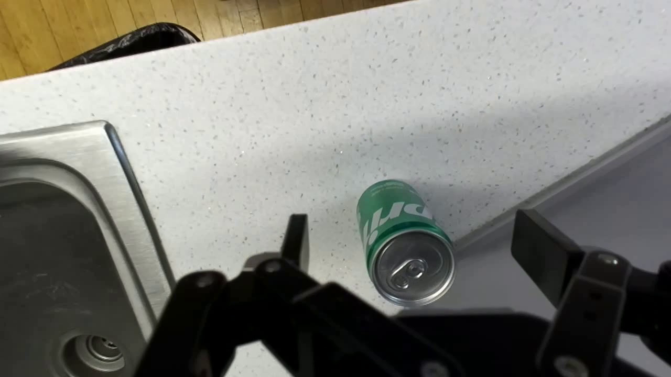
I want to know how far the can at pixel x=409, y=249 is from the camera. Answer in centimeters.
approx. 24.7 cm
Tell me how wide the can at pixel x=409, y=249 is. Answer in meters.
approx. 0.053 m
